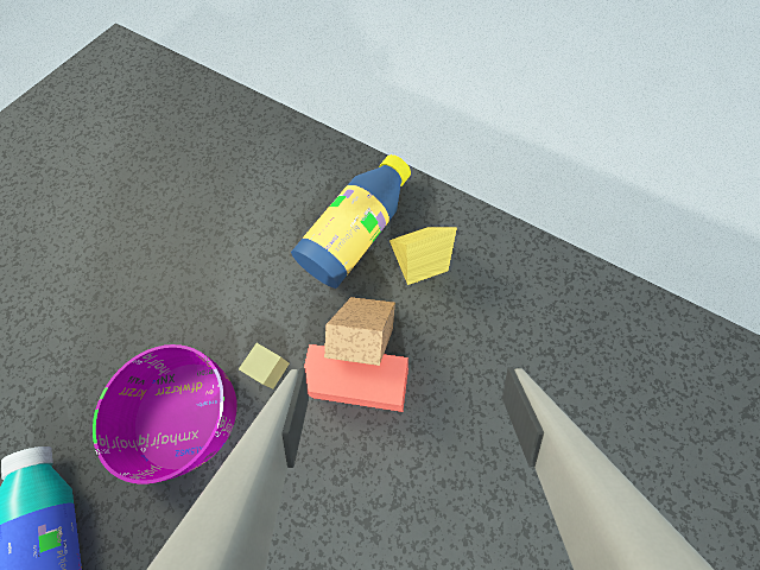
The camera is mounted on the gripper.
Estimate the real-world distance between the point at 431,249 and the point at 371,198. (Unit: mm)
77 mm
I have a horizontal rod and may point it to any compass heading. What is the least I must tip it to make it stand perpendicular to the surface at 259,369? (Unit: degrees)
90°
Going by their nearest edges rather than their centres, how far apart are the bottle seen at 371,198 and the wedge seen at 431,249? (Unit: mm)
13 mm
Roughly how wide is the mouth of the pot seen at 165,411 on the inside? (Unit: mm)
98 mm
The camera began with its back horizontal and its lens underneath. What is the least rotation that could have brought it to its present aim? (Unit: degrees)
24°
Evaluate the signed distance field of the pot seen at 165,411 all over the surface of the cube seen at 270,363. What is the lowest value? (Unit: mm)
12 mm
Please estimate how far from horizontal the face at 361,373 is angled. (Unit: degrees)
0°
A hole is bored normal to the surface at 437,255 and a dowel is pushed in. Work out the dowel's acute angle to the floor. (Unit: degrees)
0°
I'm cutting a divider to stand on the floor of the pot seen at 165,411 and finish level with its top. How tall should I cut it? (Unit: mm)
38 mm
